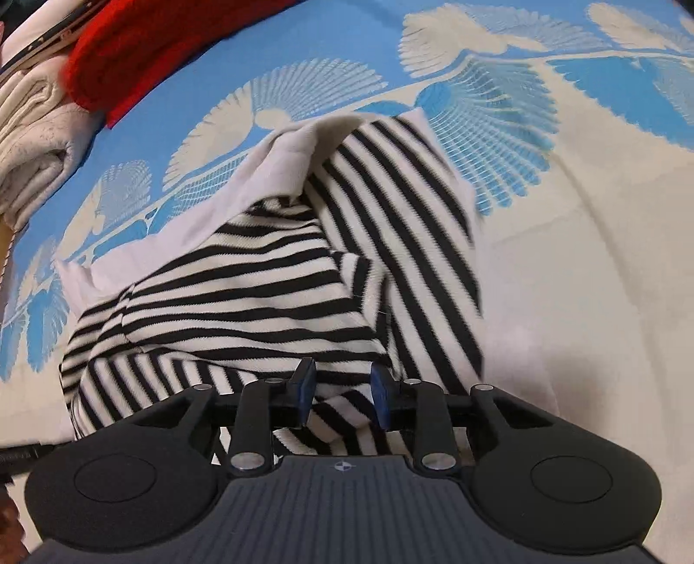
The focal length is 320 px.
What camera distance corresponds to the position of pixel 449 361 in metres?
0.17

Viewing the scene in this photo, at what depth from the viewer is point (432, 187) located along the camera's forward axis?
0.661ft

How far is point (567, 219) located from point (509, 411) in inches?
6.37

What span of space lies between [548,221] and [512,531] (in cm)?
19.6

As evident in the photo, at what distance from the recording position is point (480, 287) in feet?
0.59

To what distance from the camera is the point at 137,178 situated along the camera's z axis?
0.38 metres

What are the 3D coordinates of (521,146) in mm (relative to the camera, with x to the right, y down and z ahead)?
(133, -108, 202)

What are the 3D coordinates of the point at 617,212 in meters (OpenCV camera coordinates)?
(0.189, -0.054, 0.161)

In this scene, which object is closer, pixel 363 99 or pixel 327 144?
pixel 327 144

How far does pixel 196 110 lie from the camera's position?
38.6 cm

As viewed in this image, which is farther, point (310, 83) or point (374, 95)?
point (310, 83)

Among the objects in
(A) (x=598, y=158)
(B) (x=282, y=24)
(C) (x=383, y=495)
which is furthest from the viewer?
(B) (x=282, y=24)

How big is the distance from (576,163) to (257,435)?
257mm

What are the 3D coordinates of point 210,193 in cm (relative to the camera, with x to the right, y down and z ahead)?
(-13.6, -9.8, 30.0)

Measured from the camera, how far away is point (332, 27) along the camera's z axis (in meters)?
0.36

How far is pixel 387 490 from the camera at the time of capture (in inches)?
1.94

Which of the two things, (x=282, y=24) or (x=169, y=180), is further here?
(x=282, y=24)

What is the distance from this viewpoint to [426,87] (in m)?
0.25

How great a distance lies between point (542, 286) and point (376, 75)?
263mm

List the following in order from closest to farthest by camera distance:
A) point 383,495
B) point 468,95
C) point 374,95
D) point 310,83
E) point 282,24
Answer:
point 383,495 → point 468,95 → point 374,95 → point 310,83 → point 282,24

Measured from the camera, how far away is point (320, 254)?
19.3cm

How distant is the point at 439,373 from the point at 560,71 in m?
0.31

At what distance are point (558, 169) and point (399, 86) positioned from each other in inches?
6.64
